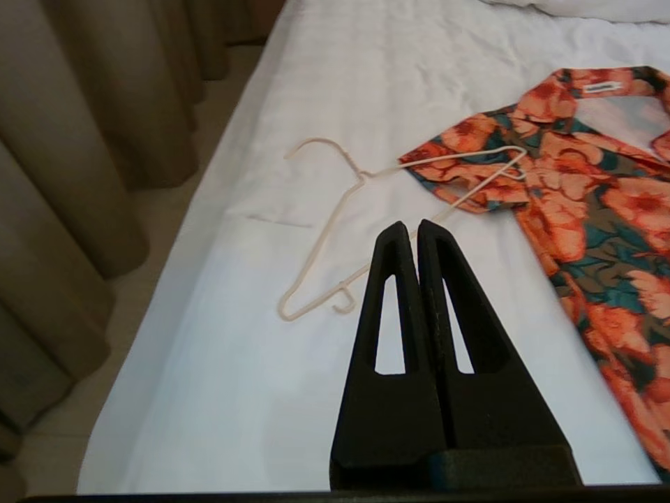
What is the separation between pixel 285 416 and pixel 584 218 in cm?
40.2

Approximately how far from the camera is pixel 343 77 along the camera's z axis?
2.364ft

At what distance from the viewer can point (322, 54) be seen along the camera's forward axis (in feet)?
2.517

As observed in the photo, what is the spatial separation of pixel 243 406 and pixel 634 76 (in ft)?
2.494

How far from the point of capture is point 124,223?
1087mm

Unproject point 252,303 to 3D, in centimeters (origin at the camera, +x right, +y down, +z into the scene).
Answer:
(-7.2, 4.7, 41.0)

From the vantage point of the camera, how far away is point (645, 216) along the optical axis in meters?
0.510

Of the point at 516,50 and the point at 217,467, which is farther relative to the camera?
the point at 516,50

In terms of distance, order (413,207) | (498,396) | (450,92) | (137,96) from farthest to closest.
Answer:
1. (137,96)
2. (450,92)
3. (413,207)
4. (498,396)

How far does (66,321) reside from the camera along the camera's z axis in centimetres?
80.6

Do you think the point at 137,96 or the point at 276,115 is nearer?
the point at 276,115

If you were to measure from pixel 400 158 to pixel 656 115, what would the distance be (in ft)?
1.409

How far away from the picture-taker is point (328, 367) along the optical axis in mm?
372

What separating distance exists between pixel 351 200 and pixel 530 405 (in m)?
0.456

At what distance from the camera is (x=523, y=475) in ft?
0.208

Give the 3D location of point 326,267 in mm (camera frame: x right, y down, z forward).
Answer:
(-8, 17, 453)

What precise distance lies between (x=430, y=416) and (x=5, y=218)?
0.771m

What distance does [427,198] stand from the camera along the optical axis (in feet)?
1.752

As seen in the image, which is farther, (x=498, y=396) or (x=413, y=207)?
(x=413, y=207)

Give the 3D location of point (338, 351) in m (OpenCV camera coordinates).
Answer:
(0.003, 0.085, 0.385)

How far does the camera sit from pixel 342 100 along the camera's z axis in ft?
2.192

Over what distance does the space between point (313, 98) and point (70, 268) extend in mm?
556

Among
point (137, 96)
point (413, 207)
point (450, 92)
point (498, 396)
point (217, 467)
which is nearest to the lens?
point (498, 396)
